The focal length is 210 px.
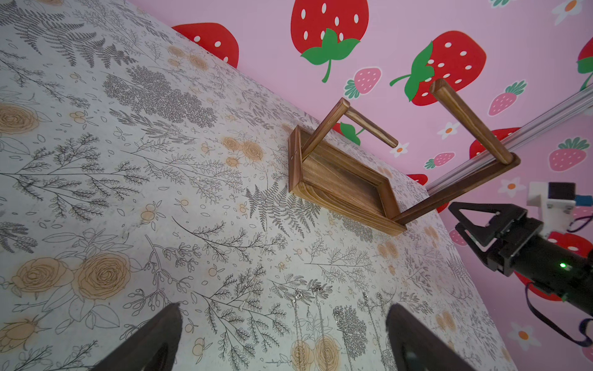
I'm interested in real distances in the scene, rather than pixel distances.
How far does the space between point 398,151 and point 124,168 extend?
76.2 cm

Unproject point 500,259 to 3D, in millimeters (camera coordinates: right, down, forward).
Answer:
(292, 99, 306)

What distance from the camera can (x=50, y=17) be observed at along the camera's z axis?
28.9cm

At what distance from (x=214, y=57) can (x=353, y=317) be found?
536mm

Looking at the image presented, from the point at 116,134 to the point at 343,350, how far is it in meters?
0.382

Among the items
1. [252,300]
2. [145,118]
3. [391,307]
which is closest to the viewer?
[391,307]

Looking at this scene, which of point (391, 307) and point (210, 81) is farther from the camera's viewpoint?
point (210, 81)

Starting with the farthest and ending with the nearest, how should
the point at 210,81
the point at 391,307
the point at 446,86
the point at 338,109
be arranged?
1. the point at 210,81
2. the point at 338,109
3. the point at 446,86
4. the point at 391,307

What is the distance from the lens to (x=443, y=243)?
0.593 m

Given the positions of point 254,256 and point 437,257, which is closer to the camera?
point 254,256

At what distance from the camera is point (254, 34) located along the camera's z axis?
479 millimetres

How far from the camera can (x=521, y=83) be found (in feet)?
1.971

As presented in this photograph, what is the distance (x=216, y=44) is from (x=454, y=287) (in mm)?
761

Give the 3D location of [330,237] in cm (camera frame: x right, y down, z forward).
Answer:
(5.7, 8.4, 35.9)

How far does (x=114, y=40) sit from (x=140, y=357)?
0.444 m

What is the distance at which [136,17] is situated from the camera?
38.6 centimetres

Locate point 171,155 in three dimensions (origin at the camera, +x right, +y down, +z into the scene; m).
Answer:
(-0.168, -0.037, 0.277)

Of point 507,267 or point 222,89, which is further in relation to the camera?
point 222,89

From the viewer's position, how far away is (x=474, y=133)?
0.292 meters

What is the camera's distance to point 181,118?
317 mm

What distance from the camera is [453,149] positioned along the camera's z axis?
75.4cm

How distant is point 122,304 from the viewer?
0.175 meters

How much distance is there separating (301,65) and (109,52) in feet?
1.249
